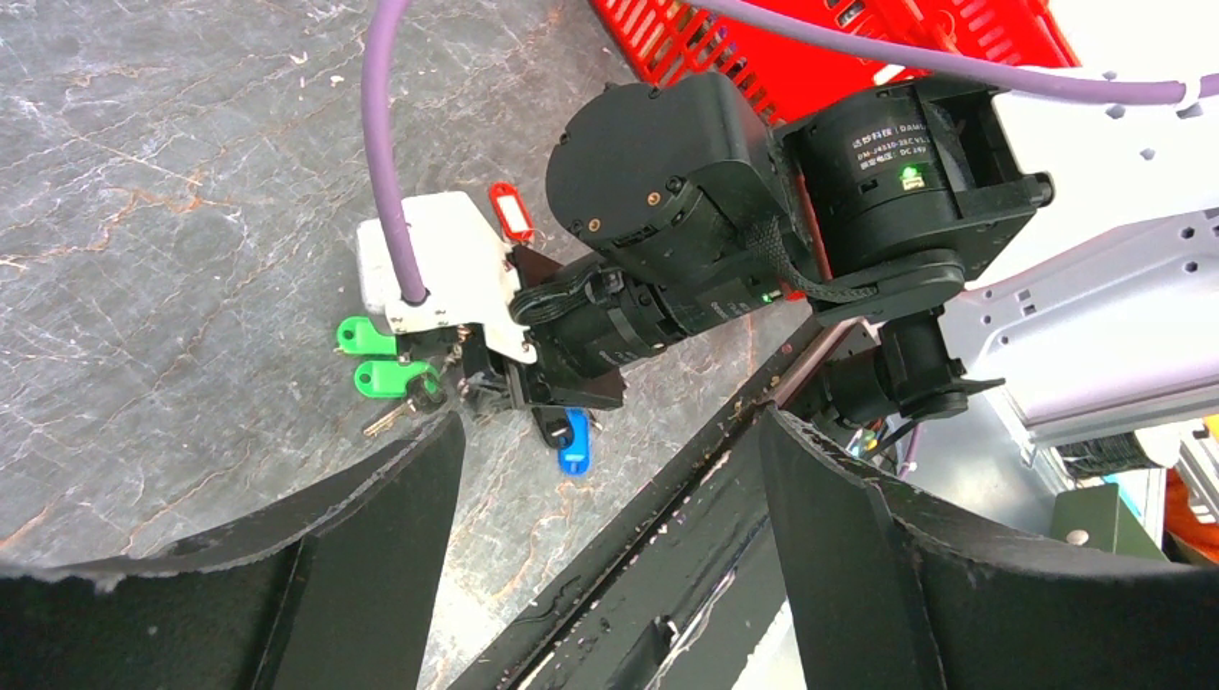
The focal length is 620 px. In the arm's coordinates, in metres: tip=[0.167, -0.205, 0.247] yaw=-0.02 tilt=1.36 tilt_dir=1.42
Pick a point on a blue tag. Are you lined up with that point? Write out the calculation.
Blue tag: at (572, 453)
Where the gripper would land, going straight down: (378, 544)
Gap right in the image ≈ 0.107 m
Gap up in the image ≈ 0.062 m
Image right, in the arm's axes = (cos(yaw), sin(yaw)) = (cos(-0.02), sin(-0.02)) = (1.000, -0.020)
Image up, in the arm's axes = (-sin(yaw), cos(yaw)) = (0.020, 1.000)
Move = gap right · image right + gap up · image up = 0.107 · (1.000, -0.020) + 0.062 · (0.020, 1.000) = (0.108, 0.060) m
Goal = tip + move = (0.167, -0.205) + (0.108, 0.060) = (0.275, -0.145) m
Length of the move = √(0.108² + 0.060²) = 0.124 m
Lined up (within 0.02 m)? 0.124 ≥ 0.02, so no
